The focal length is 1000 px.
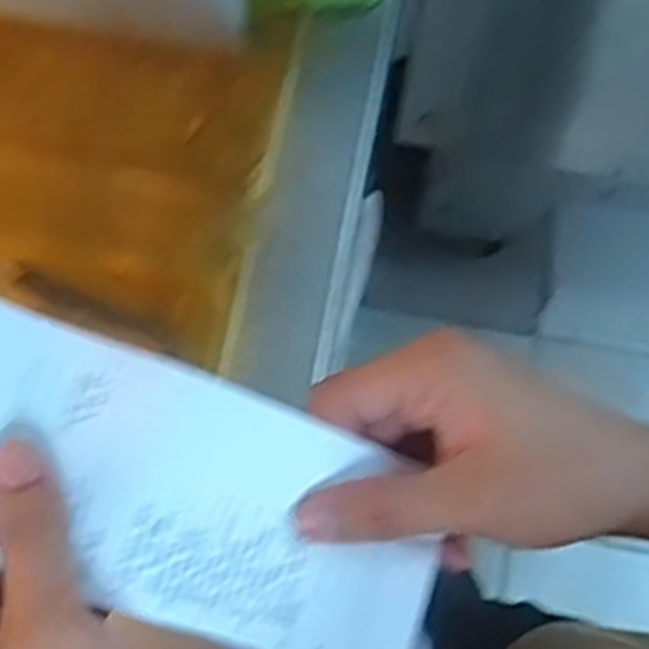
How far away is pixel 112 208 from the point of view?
68.7 centimetres

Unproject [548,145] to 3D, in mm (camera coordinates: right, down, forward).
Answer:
(271, -215, 1249)

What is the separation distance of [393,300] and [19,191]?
872mm

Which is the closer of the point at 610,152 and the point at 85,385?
the point at 85,385

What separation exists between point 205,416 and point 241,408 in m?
0.013

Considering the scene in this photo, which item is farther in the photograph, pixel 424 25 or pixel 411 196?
pixel 411 196

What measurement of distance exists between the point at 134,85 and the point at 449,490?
18.60 inches

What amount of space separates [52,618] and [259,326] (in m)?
0.422

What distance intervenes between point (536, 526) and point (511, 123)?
3.081 ft

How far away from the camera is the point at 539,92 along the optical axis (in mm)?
1173

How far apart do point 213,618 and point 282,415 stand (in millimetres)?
71

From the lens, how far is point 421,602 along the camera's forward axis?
13.17 inches

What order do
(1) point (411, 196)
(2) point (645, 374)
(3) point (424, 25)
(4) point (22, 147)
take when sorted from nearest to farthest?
(4) point (22, 147)
(3) point (424, 25)
(1) point (411, 196)
(2) point (645, 374)

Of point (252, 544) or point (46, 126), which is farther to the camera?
point (46, 126)

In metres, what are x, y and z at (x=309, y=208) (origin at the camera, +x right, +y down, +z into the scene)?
(-0.011, -0.080, 0.705)

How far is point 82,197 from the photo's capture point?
2.252 feet

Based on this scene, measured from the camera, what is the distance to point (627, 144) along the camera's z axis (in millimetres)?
1215

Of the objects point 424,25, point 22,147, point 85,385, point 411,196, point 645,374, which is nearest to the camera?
point 85,385

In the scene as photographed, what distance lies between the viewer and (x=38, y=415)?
311 mm

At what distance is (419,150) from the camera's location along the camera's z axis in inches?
49.88

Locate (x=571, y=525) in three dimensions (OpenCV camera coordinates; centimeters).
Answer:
(8.3, 6.8, 33.9)

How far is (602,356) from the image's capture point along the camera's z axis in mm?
1548

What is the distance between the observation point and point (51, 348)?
315 millimetres
